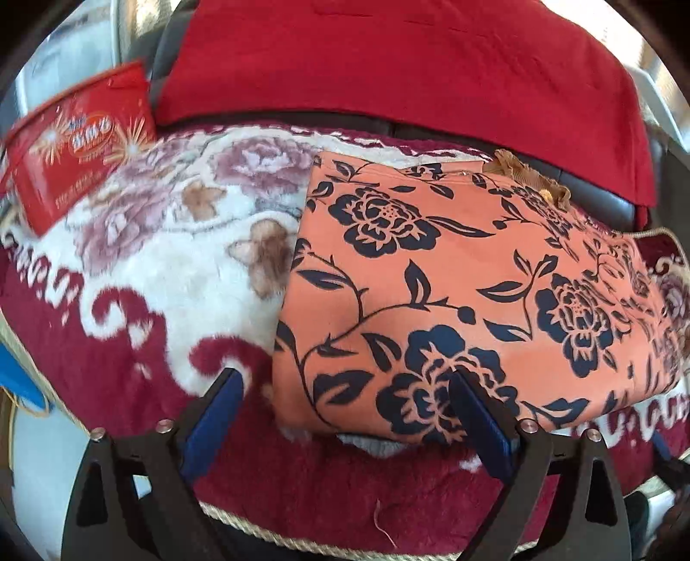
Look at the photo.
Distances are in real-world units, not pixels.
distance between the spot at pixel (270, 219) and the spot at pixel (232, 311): 3.5 in
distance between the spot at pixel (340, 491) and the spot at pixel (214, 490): 2.6 in
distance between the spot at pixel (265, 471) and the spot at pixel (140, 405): 3.3 in
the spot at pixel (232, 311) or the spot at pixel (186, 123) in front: the spot at pixel (232, 311)
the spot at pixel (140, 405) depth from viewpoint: 4.3 in
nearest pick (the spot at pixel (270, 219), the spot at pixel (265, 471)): the spot at pixel (265, 471)
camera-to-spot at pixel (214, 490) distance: 3.9 in
